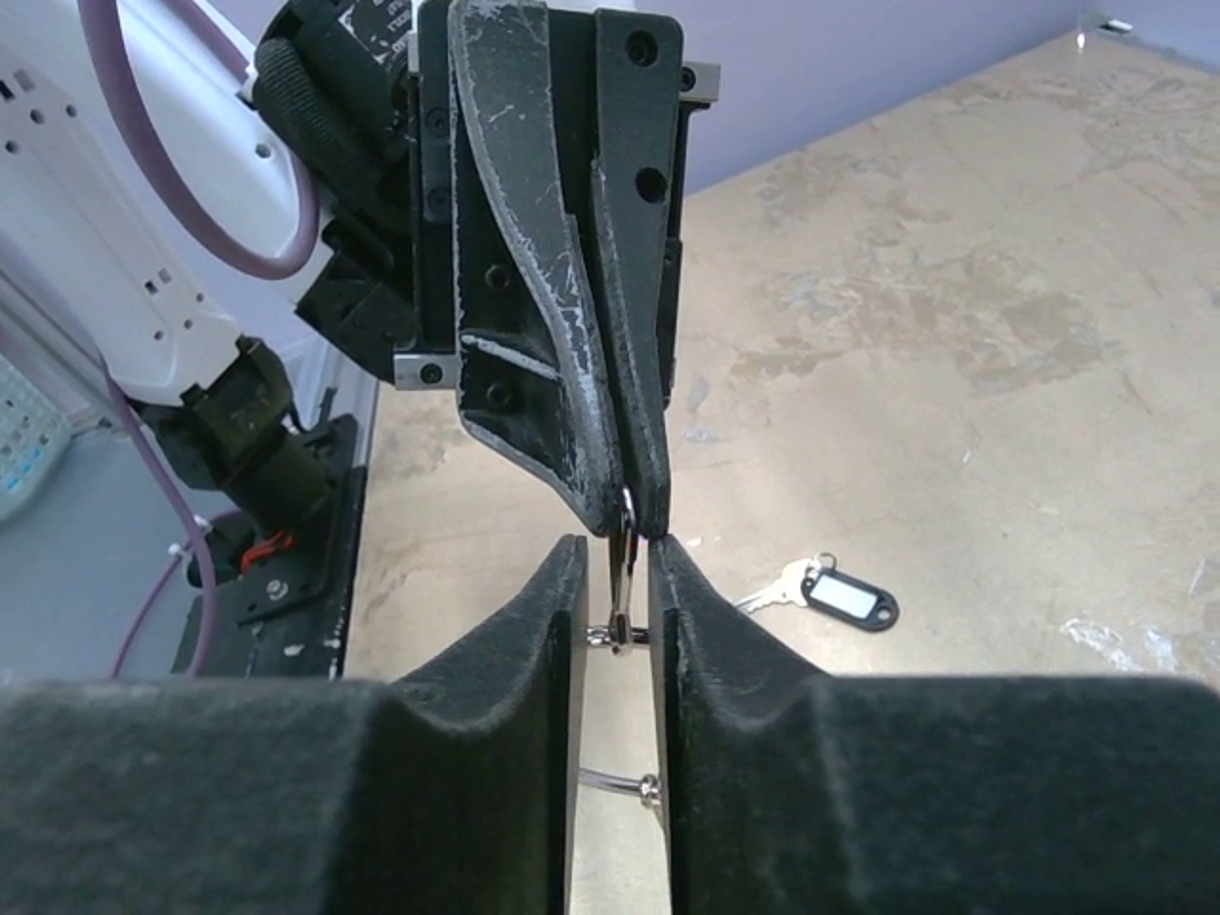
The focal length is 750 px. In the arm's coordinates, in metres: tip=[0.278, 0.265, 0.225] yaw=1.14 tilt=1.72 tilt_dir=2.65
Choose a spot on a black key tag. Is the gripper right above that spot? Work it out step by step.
Black key tag: pixel (832, 591)
Going straight down, the gripper lands at: (617, 546)
Error right in the picture: about 0.037 m
Error up in the picture: about 0.129 m (as if seen from straight overhead; perspective puts the point's pixel below the landing spot)
Picture right, in the arm's axes = (cos(yaw), sin(yaw)) = (cos(1.14), sin(1.14)) = (0.418, 0.909)
Picture up, in the arm's axes = (-sin(yaw), cos(yaw)) = (-0.909, 0.418)
Move = error right * picture right + error up * picture up = 0.037 * (0.418, 0.909) + 0.129 * (-0.909, 0.418) = (-0.102, 0.088) m
New position = tip + move = (0.278, 0.265) + (-0.102, 0.088) = (0.176, 0.353) m
Distance to move = sqrt((-0.102)^2 + 0.088^2) = 0.135 m
Lined up (within 0.02 m)? 0.135 >= 0.02, so no
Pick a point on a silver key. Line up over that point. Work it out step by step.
Silver key: pixel (786, 591)
Going straight down, the gripper lands at: (617, 546)
Error right in the picture: about 0.016 m
Error up in the picture: about 0.137 m (as if seen from straight overhead; perspective puts the point's pixel below the landing spot)
Picture right, in the arm's axes = (cos(yaw), sin(yaw)) = (cos(1.14), sin(1.14)) = (0.418, 0.909)
Picture up, in the arm's axes = (-sin(yaw), cos(yaw)) = (-0.909, 0.418)
Move = error right * picture right + error up * picture up = 0.016 * (0.418, 0.909) + 0.137 * (-0.909, 0.418) = (-0.118, 0.072) m
New position = tip + move = (0.278, 0.265) + (-0.118, 0.072) = (0.160, 0.337) m
Distance to move = sqrt((-0.118)^2 + 0.072^2) = 0.138 m
Already lined up (within 0.02 m)? 0.138 >= 0.02, so no
